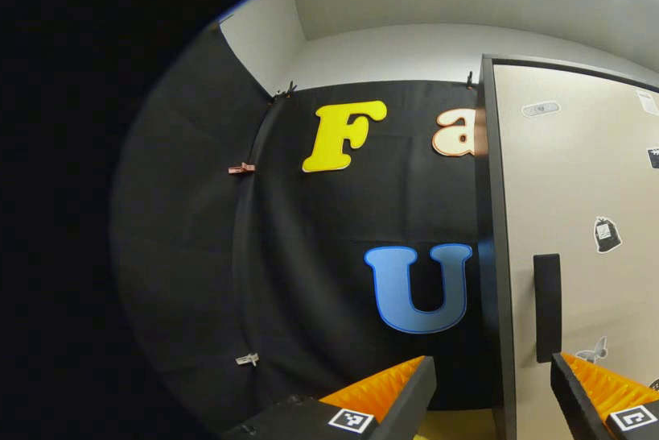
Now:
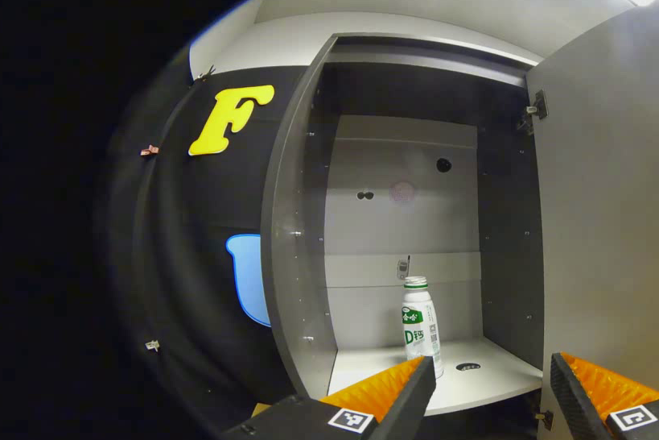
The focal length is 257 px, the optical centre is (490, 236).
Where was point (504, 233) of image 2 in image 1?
hidden
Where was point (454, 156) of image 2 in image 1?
hidden
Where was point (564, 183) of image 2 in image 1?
out of view
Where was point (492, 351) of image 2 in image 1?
hidden
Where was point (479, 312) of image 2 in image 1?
hidden
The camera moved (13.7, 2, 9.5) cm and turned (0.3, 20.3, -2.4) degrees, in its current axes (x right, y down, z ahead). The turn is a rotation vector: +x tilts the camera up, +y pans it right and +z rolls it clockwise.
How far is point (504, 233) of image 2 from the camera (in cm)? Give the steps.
Match in image 1: hidden, so can't triangulate
Depth ≈ 50.8 cm
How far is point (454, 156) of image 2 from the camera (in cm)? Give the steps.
Match in image 1: hidden, so can't triangulate
Depth ≈ 61.5 cm
